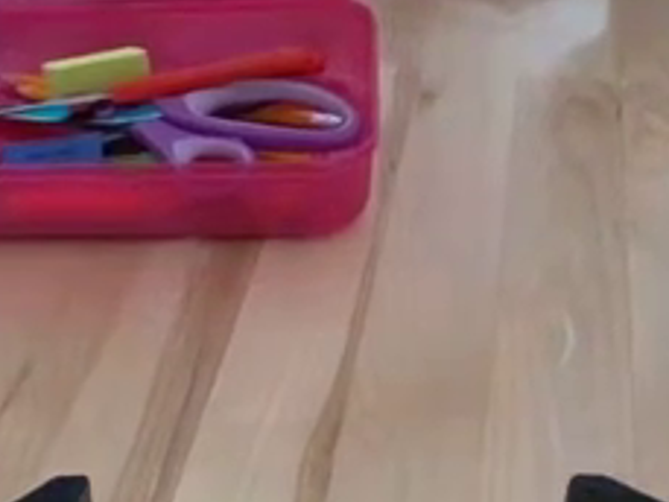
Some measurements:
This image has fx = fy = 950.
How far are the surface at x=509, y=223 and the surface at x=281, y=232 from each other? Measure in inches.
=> 3.6 inches
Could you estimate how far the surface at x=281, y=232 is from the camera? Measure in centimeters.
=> 38.5 centimeters
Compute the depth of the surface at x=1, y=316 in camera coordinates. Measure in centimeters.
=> 35.7 centimeters
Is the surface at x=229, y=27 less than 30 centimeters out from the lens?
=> no
